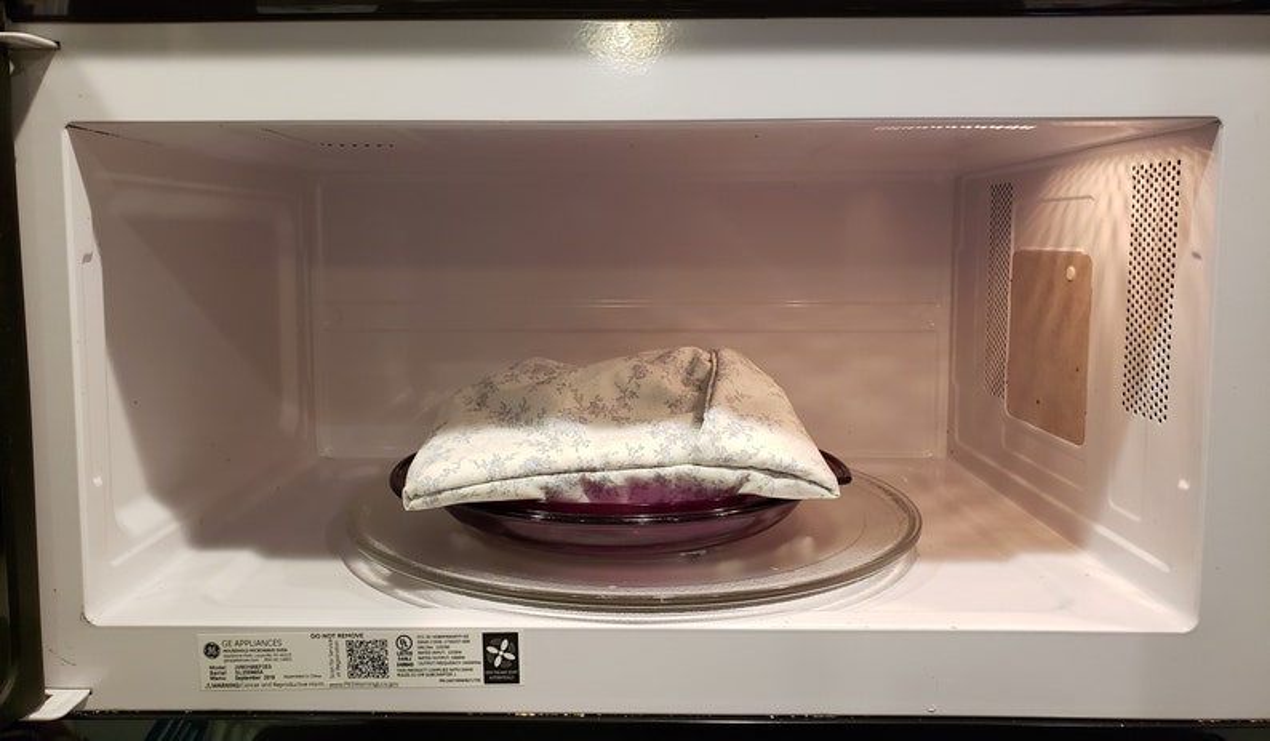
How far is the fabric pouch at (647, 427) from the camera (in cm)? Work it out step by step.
Edges: (400, 498), (840, 484)
True span ≈ 33.3 cm
Span in the image = √((840 − 400)² + (498 − 484)²) = 440 px
Focal length ≈ 1010 px
Depth = focal length × true span ÷ span in the image = 1010 × 33.3 ÷ 440 = 76.4 cm
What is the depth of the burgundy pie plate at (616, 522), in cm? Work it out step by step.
Edges: (388, 475), (779, 523)
True span ≈ 30.9 cm
Span in the image = √((779 − 388)² + (523 − 475)²) = 394 px
Depth = focal length × true span ÷ span in the image = 1010 × 30.9 ÷ 394 = 79.2 cm
